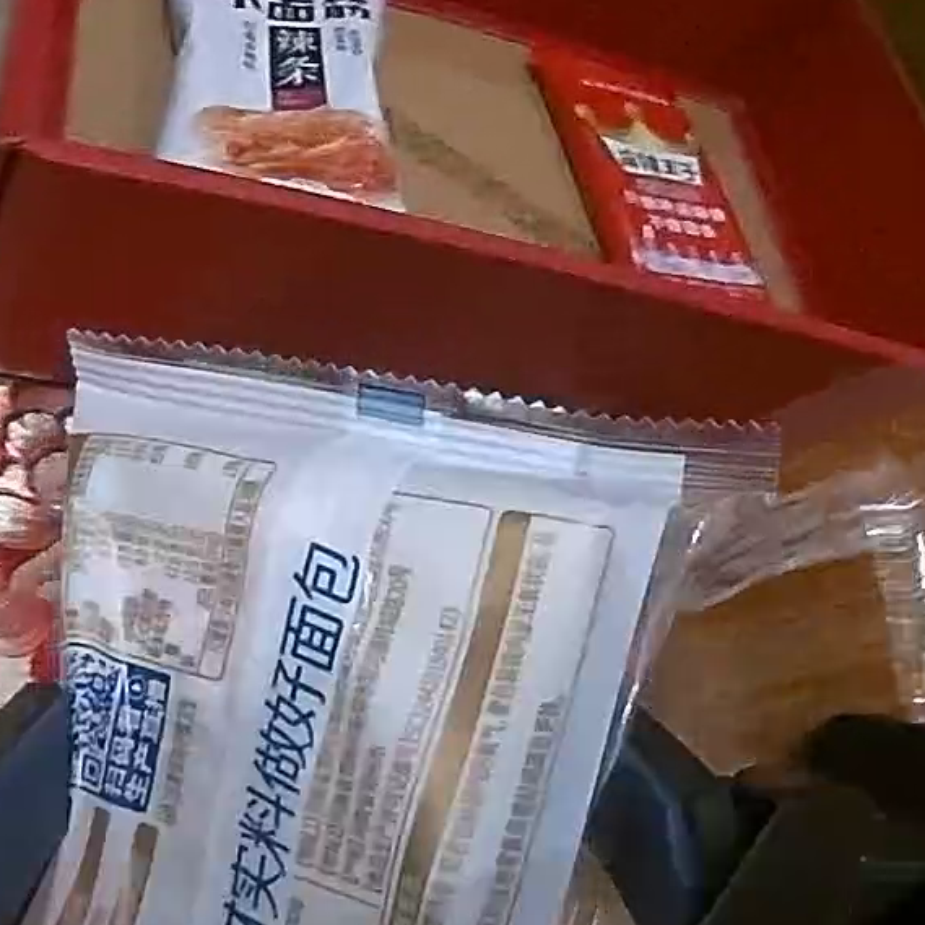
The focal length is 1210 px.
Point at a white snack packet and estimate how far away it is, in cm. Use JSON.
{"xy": [282, 31], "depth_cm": 32.1}
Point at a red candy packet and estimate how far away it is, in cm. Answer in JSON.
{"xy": [652, 192], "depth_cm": 36.2}
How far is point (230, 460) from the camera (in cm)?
14.6
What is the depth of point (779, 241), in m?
0.397
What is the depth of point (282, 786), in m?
0.135
